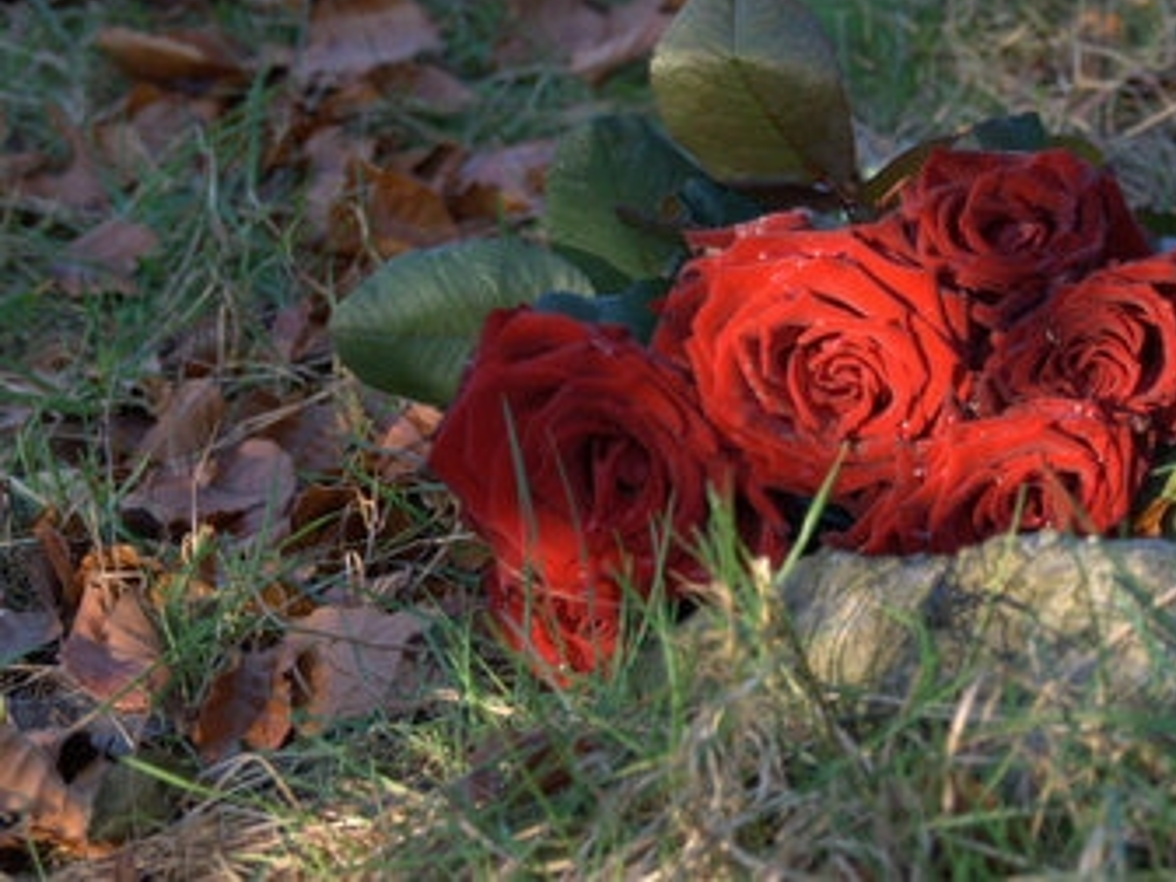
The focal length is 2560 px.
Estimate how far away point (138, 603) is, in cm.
73.6
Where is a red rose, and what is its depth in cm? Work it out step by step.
Pixel: (582, 463)
Endpoints: (470, 365), (701, 572)
Size in pixels = sqrt((701 - 470)^2 + (572 - 365)^2) = 310 px
Real size: about 7.8 cm
Depth = focal length * real size / size in pixels = 2560 * 7.8 / 310 = 64.4 cm
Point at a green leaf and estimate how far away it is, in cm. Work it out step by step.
Pixel: (439, 309)
Endpoints: (341, 358), (554, 253)
Size in pixels = sqrt((554 - 341)^2 + (358 - 253)^2) = 237 px
Real size: about 6.7 cm
Depth = focal length * real size / size in pixels = 2560 * 6.7 / 237 = 72.4 cm
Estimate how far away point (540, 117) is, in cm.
107.9
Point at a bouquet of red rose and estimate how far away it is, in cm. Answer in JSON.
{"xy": [789, 337], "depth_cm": 64.5}
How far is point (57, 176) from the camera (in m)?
1.036
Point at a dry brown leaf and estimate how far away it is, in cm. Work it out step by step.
Pixel: (225, 491)
Endpoints: (124, 502), (295, 484)
Size in pixels = sqrt((295 - 124)^2 + (502 - 484)^2) = 172 px
Real size: about 5.4 cm
Depth = focal length * real size / size in pixels = 2560 * 5.4 / 172 = 80.4 cm
